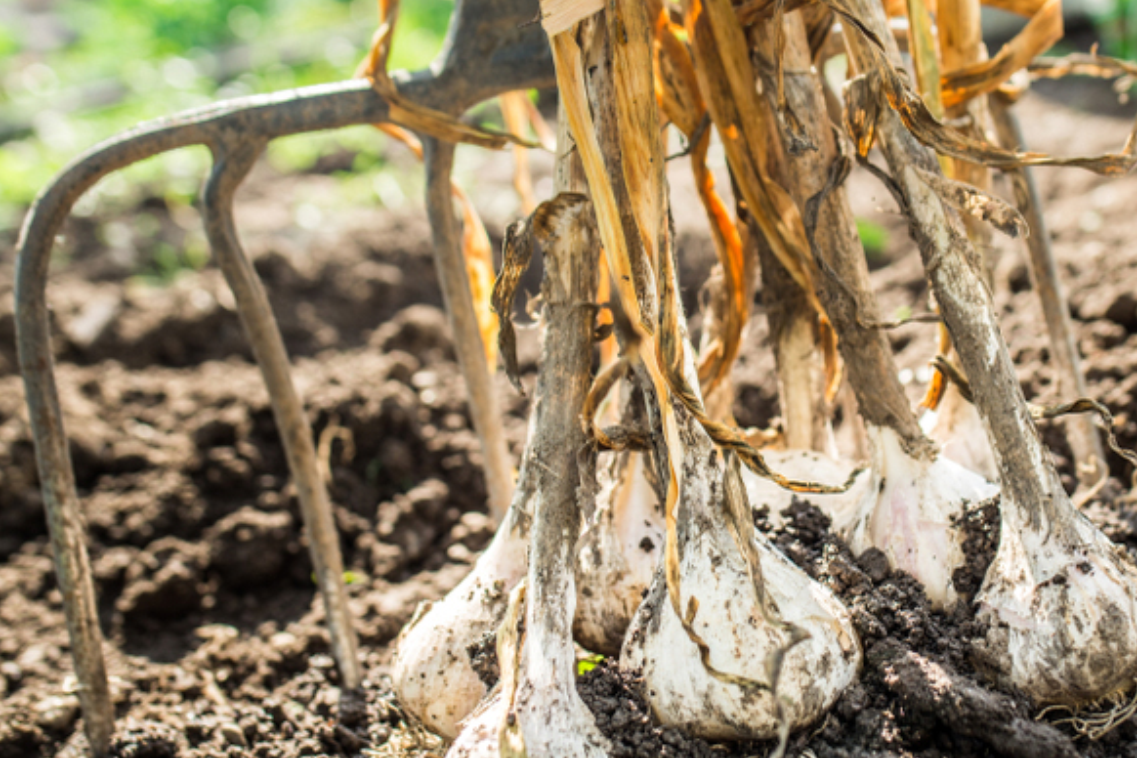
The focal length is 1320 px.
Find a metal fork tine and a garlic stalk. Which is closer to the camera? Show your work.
Metal fork tine: at (280, 397), depth ≈ 37.9 cm
Garlic stalk: at (1040, 542), depth ≈ 28.6 cm
Depths: 28.6 < 37.9
Closer to the camera: garlic stalk
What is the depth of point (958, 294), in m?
0.294
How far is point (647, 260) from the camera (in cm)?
28.6
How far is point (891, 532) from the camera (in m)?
0.310
